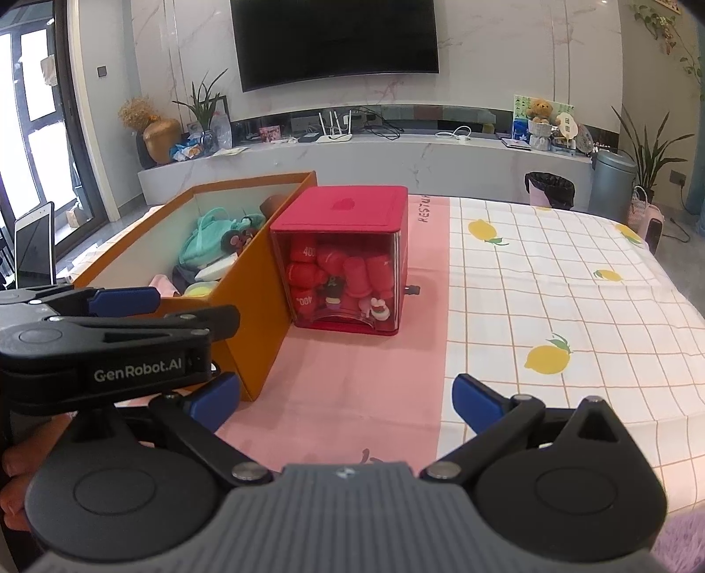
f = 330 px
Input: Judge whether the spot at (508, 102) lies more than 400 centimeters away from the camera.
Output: nope
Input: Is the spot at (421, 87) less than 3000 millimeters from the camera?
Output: yep
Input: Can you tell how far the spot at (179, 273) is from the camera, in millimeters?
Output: 434
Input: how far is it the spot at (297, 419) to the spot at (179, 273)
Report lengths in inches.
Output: 11.4
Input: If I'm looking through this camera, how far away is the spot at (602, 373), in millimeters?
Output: 264
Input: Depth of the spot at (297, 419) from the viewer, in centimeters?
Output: 27.9
